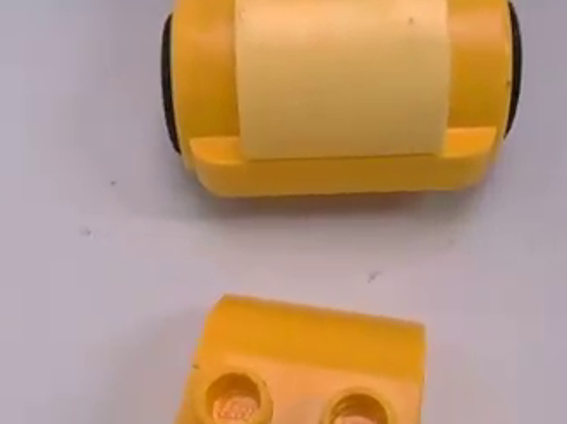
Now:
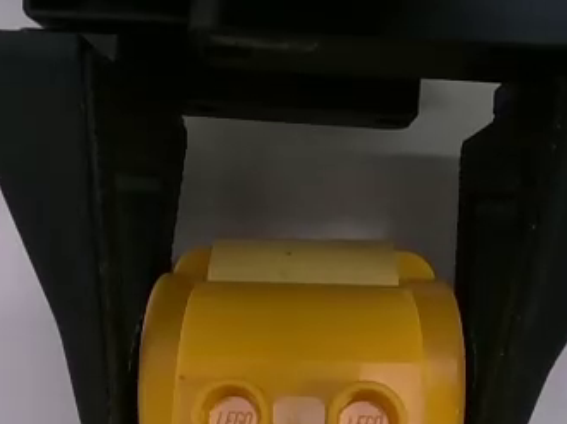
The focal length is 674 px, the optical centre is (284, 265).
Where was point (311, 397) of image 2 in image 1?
moved
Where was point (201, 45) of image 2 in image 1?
out of view
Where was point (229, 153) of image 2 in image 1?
out of view
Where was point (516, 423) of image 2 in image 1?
moved
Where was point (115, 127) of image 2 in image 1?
out of view
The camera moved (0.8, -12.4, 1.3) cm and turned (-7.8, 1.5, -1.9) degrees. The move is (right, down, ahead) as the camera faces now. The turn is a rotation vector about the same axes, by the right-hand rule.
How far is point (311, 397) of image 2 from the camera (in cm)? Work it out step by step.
Match in image 1: it moved, so can't triangulate
Depth ≈ 8.5 cm
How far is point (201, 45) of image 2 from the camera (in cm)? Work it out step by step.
Match in image 1: out of view, so can't triangulate
Depth ≈ 9.0 cm
